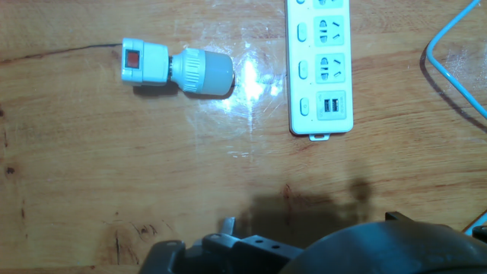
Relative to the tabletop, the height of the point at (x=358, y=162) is 0.0 inches.
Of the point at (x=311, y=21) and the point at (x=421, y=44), the point at (x=421, y=44) is lower.
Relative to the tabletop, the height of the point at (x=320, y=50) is 1.3 inches.
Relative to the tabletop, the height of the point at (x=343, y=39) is 1.3 inches.
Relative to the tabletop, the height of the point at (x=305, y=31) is 1.3 inches.
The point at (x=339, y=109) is 1.3 inches above the tabletop.
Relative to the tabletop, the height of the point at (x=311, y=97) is 1.3 inches.
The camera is 16.7 inches above the tabletop.
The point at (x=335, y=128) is 1.3 inches above the tabletop.
